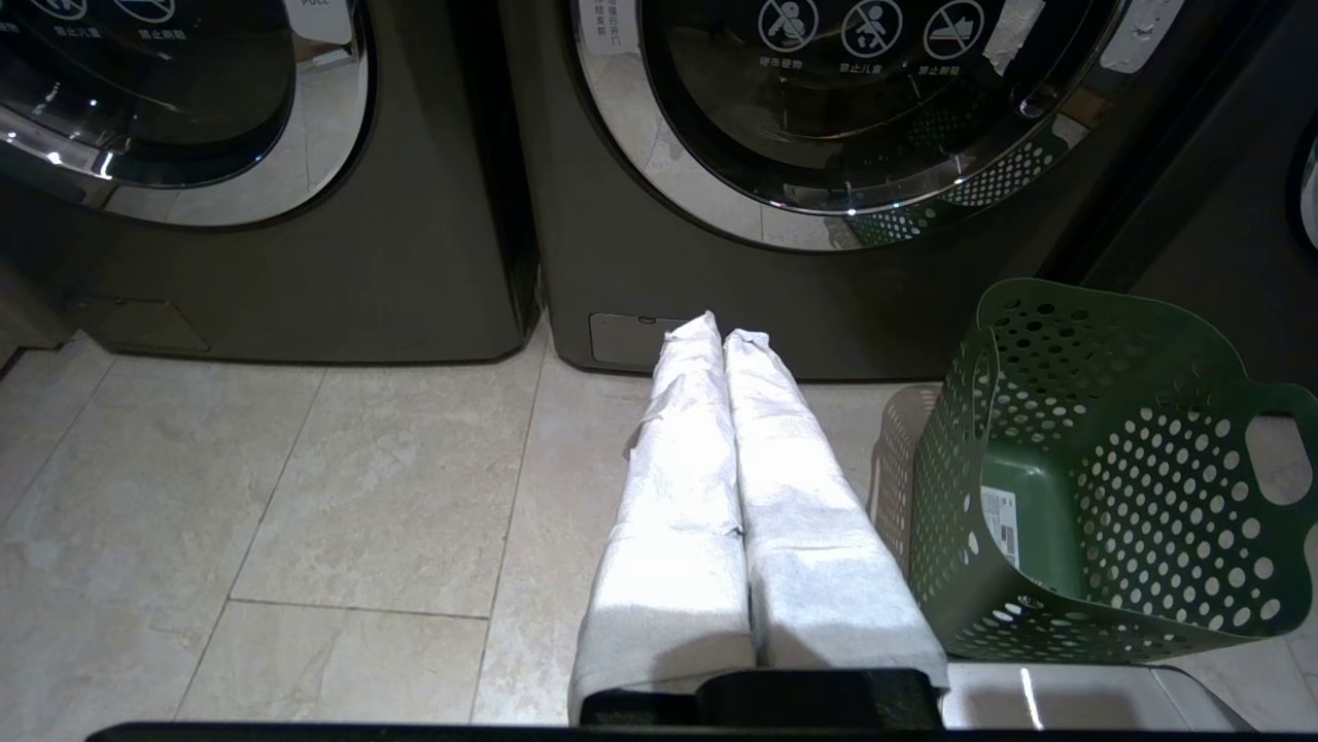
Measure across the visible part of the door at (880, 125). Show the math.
Physical span ≈ 50.0 cm
Edges: (604, 125), (1098, 125)
Span in pixels = 1098 - 604 = 494 px
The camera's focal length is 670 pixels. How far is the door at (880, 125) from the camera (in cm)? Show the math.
Distance = focal length × physical span / span in pixels = 670 × 50.0 / 494 = 67.8 cm
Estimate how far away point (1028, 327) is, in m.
0.813
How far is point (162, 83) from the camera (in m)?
0.693
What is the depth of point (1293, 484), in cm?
95.5
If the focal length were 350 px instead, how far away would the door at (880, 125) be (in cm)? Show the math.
Distance = focal length × physical span / span in pixels = 350 × 50.0 / 494 = 35.4 cm
